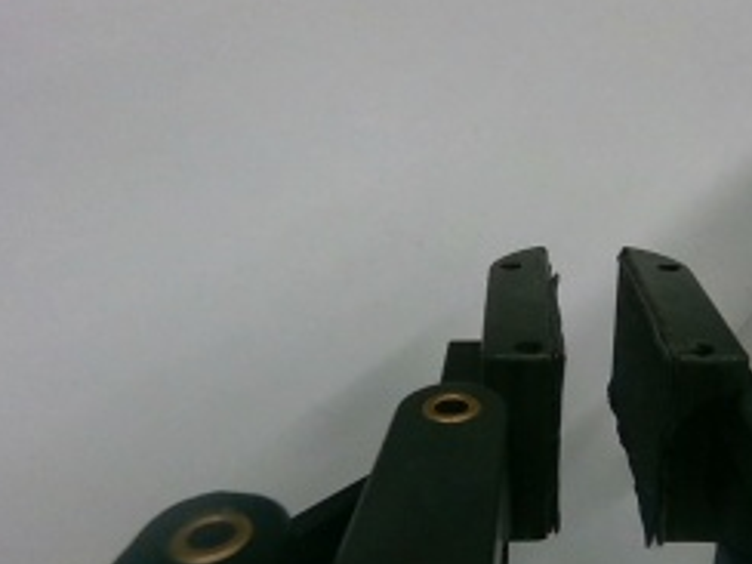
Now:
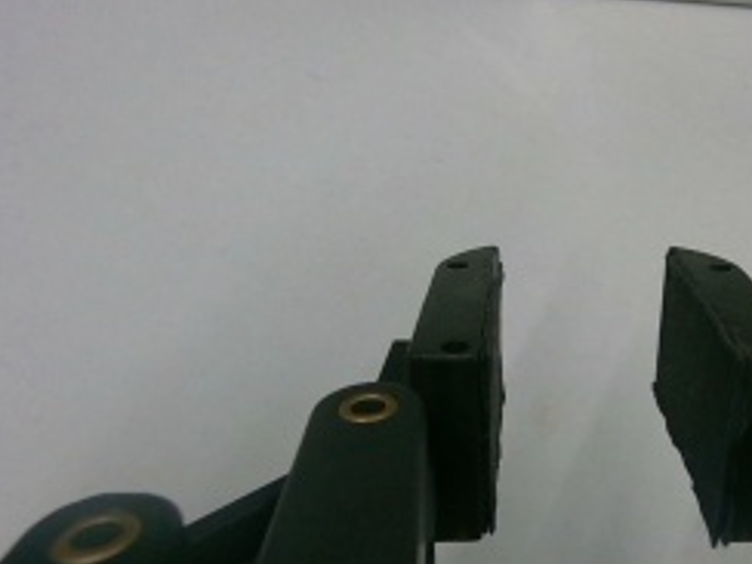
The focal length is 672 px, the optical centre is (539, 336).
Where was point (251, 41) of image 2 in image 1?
[677, 210]
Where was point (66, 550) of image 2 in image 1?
on the gripper
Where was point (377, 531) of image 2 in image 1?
on the gripper
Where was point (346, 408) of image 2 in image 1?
on the gripper
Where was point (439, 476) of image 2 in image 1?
on the gripper
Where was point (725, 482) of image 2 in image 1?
on the gripper
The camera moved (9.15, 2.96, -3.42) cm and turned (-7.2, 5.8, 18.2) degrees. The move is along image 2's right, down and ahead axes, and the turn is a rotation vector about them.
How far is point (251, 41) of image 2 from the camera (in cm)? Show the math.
In image 1: (677, 210)
Lens distortion: small
With the camera's turn undone = (677, 210) rotated by (7.2, -5.8, -18.2) degrees = (551, 96)
Disparity in x = 551 - 251 = 300 px
Pixels from centre = 551 - 539 = 12 px
Depth = (focal length · move right - pixels from centre · move ahead) / disparity = (672 · 9.15 - 12 · (-3.42)) / 300 = (6148.8 - (-41.04)) / 300 = 6189.84 / 300 = 20.6 cm
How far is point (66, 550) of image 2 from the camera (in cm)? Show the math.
In image 1: it moves with the camera, so can't triangulate
Estimated depth ≈ 5.8 cm
